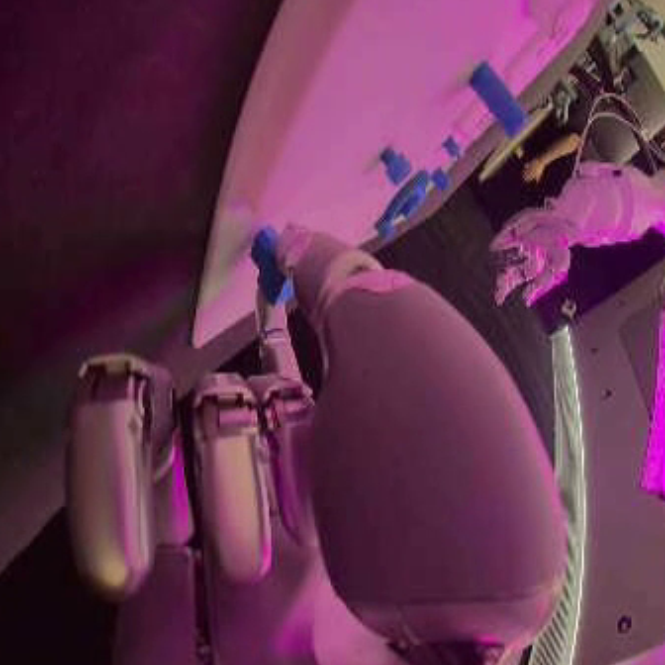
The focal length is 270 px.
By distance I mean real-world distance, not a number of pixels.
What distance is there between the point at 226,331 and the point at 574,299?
3187 millimetres

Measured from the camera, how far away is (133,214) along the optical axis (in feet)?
0.23

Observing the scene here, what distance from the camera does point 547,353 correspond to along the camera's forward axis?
1922 mm

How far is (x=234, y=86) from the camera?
0.214 feet

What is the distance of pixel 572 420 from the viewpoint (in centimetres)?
141.5

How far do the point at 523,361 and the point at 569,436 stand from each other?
586 mm

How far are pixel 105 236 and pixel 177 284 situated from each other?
5.1 cm

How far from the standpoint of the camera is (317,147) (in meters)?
0.09

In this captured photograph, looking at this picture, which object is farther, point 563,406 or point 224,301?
point 563,406

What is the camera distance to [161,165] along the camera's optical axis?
0.07 m

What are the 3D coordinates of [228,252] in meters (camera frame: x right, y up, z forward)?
(-0.051, 0.032, 0.122)

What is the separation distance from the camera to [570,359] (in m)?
1.83

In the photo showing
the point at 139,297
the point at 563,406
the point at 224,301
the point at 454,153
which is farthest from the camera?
the point at 563,406

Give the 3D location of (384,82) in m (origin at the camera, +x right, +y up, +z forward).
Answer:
(0.018, 0.072, 0.079)

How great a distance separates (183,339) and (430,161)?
27.4 centimetres

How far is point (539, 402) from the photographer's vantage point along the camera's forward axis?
1.44 metres

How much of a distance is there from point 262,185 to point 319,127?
0.02 meters

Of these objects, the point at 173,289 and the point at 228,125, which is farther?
the point at 173,289

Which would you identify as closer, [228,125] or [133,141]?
[133,141]

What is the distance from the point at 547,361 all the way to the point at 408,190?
7.987ft

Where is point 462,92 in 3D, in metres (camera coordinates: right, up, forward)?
(0.079, 0.121, 0.129)

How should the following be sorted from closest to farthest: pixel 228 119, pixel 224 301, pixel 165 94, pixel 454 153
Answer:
pixel 165 94 < pixel 228 119 < pixel 224 301 < pixel 454 153

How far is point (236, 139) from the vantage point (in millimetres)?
80
